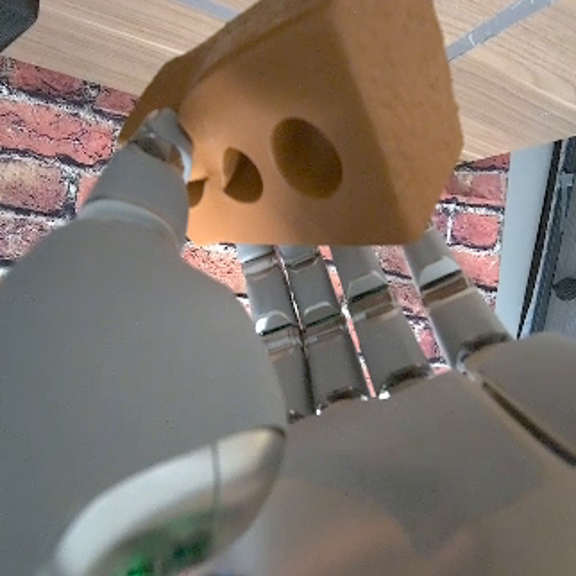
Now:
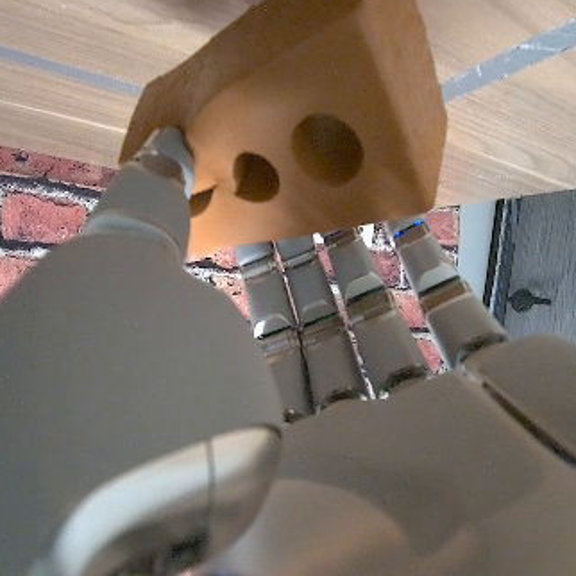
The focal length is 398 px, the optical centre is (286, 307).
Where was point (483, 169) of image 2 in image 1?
[531, 104]
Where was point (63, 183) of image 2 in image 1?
hidden
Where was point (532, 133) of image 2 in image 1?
[573, 60]
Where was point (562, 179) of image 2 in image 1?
out of view
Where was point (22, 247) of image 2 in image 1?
hidden
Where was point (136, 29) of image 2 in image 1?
out of view
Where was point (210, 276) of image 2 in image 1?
hidden
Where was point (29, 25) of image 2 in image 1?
out of view
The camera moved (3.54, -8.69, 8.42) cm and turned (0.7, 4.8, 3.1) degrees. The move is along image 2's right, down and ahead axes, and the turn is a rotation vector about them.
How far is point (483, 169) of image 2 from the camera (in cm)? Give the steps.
Match in image 1: (531, 104)
Lens distortion: small, but non-square pixels can throw off triangulation
Estimated depth ~ 33.5 cm
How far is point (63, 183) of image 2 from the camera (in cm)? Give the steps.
Match in image 1: hidden, so can't triangulate
Estimated depth ~ 46.9 cm
